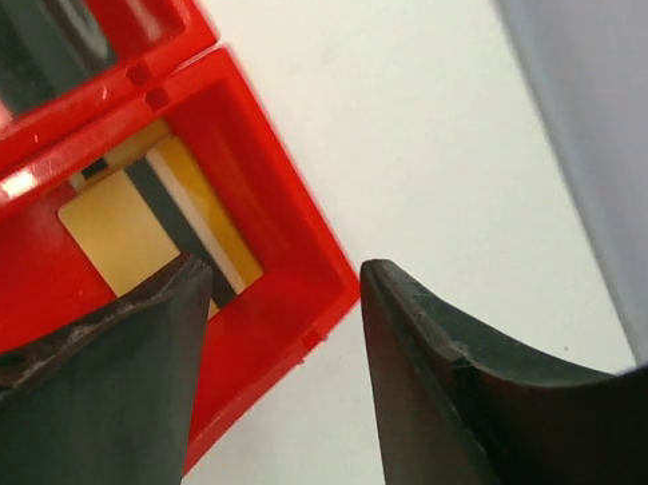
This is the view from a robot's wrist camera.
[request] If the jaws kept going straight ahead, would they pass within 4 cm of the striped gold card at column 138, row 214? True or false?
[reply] false
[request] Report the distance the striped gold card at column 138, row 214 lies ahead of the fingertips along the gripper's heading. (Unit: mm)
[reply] Close to 74 mm.
